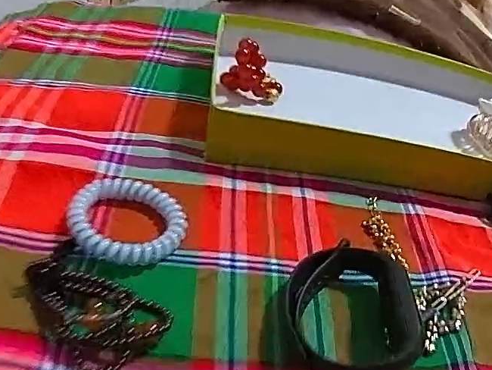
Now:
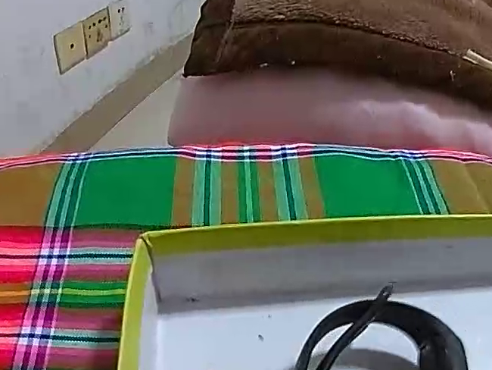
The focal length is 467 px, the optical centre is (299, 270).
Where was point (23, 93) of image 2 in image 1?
hidden
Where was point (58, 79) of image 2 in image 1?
hidden
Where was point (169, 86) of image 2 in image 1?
hidden
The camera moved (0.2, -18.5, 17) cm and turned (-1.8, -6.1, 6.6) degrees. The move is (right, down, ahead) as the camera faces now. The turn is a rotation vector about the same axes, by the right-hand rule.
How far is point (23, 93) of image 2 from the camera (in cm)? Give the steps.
Same point in image 1: hidden, so can't triangulate
Estimated depth ≈ 74.4 cm
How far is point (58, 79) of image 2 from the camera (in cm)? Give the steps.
Same point in image 1: hidden, so can't triangulate
Estimated depth ≈ 82.1 cm
